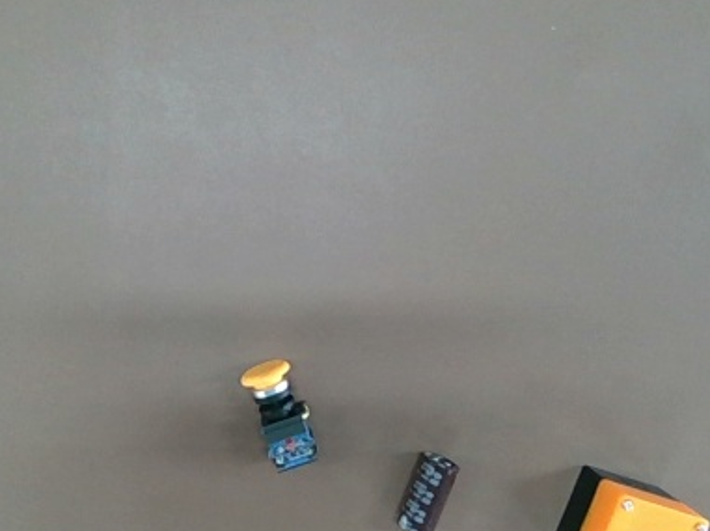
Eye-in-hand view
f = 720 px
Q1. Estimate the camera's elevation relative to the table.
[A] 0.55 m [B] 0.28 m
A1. A

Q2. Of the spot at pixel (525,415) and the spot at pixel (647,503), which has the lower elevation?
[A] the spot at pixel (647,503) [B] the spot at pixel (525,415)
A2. B

